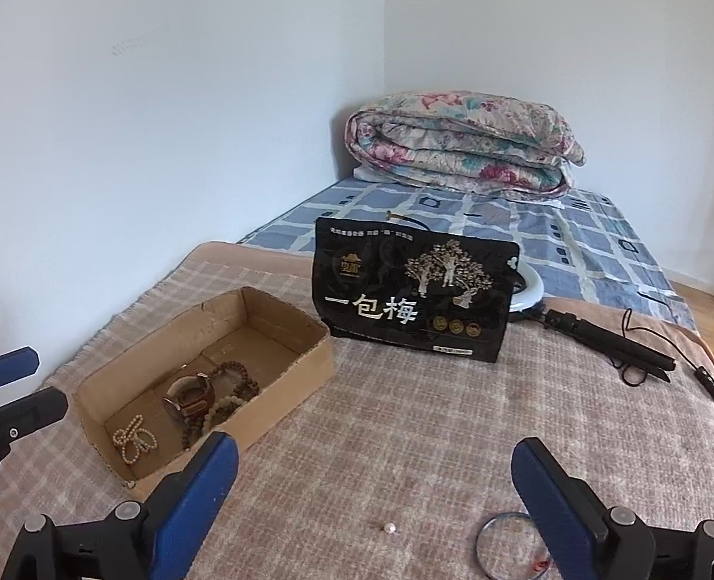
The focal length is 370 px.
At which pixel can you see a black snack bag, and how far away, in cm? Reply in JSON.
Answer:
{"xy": [412, 297], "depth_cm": 42.8}

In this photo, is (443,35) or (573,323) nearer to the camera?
(573,323)

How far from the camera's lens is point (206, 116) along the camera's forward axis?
2.091ft

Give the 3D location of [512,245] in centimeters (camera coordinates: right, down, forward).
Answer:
(16.6, -5.1, 37.1)

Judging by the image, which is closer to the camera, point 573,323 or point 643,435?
point 643,435

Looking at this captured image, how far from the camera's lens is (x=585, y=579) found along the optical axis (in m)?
0.049

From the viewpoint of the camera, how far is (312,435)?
1.119 feet

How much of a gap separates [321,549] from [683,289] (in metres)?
1.906

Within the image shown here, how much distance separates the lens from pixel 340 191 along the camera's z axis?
1.130 metres

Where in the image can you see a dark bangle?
[510,550]

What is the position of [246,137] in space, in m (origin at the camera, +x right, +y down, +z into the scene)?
(-0.252, -0.356, 0.771)

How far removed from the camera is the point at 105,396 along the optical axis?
33.5 cm

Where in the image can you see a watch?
[191,395]

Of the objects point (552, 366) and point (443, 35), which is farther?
point (443, 35)

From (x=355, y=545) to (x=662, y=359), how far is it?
0.458 metres

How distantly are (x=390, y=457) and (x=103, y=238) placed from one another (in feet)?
1.744

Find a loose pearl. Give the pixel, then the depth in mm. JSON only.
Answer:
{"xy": [389, 528], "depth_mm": 248}

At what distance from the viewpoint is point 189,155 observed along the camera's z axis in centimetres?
62.9

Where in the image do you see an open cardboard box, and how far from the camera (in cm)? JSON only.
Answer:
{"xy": [248, 430], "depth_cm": 31.1}

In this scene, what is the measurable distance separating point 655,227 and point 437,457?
1.656 m

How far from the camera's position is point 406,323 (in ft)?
1.424

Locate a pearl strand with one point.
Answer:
[130,439]

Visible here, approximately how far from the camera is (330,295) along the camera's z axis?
44.9cm
